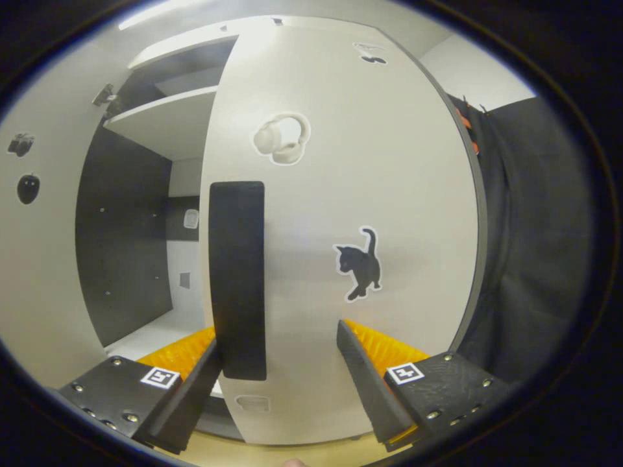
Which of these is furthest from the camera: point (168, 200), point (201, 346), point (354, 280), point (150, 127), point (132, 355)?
point (168, 200)

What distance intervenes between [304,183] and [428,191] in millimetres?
103

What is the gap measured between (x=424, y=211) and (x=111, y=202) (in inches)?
17.23

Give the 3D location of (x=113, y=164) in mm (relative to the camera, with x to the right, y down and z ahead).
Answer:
(-335, -145, 217)

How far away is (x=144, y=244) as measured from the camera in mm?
334

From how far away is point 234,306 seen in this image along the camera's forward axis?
0.102m

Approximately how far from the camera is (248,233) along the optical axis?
10.3 centimetres

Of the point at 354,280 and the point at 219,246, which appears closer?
the point at 219,246

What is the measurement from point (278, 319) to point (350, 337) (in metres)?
0.054

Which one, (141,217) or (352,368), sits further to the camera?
(141,217)

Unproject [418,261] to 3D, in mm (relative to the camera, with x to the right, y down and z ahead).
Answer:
(86, 24, 147)

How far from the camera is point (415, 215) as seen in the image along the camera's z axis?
0.483 feet

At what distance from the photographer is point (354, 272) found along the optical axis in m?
0.142

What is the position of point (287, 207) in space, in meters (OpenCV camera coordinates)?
(-0.016, -0.019, 0.137)

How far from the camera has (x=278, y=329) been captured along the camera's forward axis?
136mm

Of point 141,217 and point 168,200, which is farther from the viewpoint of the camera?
point 168,200

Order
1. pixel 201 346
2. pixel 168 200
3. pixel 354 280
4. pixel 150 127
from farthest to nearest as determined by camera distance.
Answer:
pixel 168 200 → pixel 150 127 → pixel 354 280 → pixel 201 346

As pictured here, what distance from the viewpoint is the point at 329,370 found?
0.140 meters

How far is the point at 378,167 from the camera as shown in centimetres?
14.4

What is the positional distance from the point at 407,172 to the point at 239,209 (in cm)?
13.0

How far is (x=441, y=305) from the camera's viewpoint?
151 millimetres

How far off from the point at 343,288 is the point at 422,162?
0.436 ft

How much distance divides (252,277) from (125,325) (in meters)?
0.378
